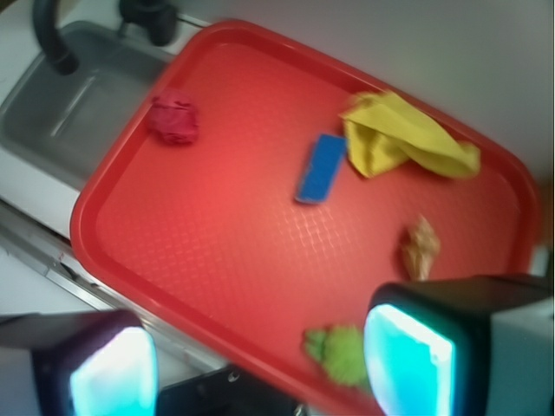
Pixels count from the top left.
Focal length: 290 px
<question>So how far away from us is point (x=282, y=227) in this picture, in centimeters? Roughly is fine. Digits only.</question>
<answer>29</answer>
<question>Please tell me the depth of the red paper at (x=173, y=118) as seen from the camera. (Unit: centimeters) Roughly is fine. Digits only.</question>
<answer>29</answer>
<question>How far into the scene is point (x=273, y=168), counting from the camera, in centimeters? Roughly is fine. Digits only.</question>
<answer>30</answer>
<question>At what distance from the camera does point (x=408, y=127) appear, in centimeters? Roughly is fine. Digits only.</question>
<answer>29</answer>
